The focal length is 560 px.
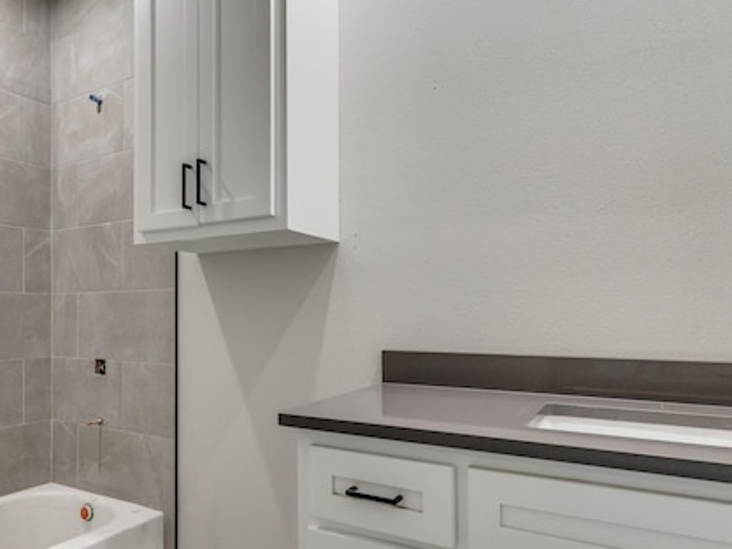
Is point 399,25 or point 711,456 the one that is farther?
point 399,25

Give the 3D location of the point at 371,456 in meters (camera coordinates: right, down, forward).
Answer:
(0.01, 0.36, 1.08)

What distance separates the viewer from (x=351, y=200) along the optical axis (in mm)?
1811

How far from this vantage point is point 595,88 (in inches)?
60.7

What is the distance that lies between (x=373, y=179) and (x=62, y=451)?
1918 millimetres

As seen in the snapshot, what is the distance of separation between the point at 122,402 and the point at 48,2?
196 cm

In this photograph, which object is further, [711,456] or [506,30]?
[506,30]

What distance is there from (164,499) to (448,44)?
1.91 metres

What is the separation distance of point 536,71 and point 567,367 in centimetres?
79

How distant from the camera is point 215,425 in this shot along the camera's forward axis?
2007 millimetres

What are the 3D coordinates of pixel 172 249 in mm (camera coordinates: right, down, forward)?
(-724, -91, 2014)

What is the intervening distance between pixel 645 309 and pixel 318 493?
0.91 m

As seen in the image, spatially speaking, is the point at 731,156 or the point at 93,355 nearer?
the point at 731,156

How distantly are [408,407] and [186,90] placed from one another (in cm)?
116

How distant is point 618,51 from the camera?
5.01ft

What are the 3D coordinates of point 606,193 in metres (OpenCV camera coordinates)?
(0.59, -0.20, 1.51)

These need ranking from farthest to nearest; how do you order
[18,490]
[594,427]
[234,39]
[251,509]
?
[18,490], [251,509], [234,39], [594,427]

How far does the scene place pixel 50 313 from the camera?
248cm

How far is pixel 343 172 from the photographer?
1.83 m

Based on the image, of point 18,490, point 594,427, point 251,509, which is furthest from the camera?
point 18,490

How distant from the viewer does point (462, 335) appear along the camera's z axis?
164cm

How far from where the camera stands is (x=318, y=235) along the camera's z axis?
67.1 inches

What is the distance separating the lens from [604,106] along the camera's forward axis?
1.53m
